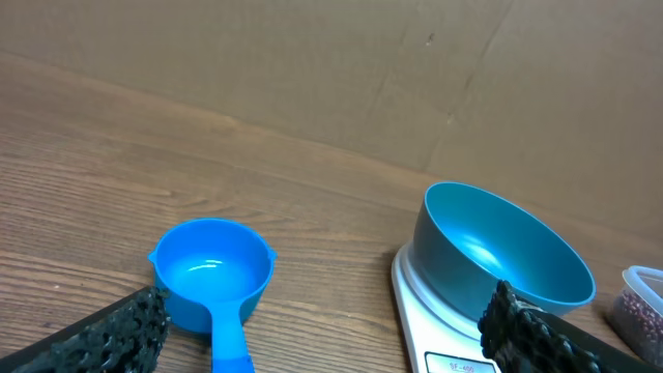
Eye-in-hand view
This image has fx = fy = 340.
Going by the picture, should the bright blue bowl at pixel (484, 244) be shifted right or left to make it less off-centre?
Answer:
left
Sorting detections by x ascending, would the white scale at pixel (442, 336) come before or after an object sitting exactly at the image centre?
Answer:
after
